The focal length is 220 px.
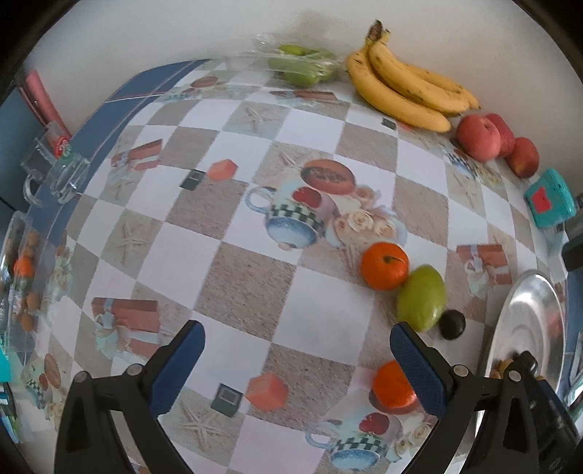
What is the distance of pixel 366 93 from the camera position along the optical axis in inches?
8.98

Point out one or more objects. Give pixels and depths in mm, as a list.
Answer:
- checked tablecloth [255, 204]: 191 mm

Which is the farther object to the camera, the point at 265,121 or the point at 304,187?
the point at 265,121

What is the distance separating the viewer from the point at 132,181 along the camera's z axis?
201 millimetres

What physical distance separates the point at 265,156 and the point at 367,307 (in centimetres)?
17.0

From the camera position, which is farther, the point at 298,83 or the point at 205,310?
the point at 298,83

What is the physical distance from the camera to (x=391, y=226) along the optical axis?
187 millimetres

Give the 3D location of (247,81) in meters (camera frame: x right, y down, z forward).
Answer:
(-0.076, -0.274, 0.267)

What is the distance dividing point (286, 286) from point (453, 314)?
0.461ft

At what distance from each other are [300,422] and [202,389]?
7.8 cm

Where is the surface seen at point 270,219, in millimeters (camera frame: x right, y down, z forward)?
(-21, -31, 187)

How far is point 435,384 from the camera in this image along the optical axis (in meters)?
0.060

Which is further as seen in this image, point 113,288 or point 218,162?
point 218,162

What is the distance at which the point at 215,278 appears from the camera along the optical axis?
16.9 centimetres

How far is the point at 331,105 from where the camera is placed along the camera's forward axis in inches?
9.44

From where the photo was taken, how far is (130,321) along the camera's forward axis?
0.152 meters

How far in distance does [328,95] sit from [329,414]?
0.362 metres

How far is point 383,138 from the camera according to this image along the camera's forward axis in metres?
0.220
